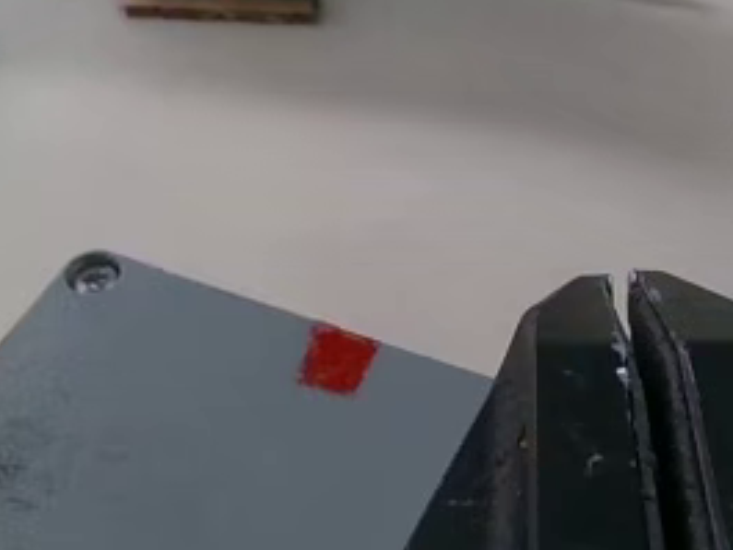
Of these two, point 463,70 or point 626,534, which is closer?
point 626,534

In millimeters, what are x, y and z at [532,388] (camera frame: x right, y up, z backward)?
(11, -7, -72)

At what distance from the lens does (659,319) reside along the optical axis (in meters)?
0.078

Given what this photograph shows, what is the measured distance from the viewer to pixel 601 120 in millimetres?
264

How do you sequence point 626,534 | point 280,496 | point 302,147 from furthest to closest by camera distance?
point 302,147
point 280,496
point 626,534

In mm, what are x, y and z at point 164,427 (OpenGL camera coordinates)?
(-25, -19, -143)

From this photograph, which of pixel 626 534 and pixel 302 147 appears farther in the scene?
pixel 302 147

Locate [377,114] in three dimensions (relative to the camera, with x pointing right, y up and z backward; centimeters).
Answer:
(0.3, 3.9, -26.4)

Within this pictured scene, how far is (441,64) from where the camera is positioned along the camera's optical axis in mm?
277

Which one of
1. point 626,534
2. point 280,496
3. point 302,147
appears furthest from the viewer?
point 302,147

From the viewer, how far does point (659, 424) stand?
2.85 inches

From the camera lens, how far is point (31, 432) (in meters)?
0.143

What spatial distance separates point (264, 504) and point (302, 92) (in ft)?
0.497

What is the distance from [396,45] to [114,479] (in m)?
0.171

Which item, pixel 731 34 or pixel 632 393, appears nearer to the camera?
pixel 632 393

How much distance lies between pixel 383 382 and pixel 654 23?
0.184m

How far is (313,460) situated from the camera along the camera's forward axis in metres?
0.139

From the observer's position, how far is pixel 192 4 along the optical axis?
0.932 ft

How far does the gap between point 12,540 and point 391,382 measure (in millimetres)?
49

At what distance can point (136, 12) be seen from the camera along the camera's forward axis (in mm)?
287

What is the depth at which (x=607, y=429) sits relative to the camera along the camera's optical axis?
68mm

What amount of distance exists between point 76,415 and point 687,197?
0.155m
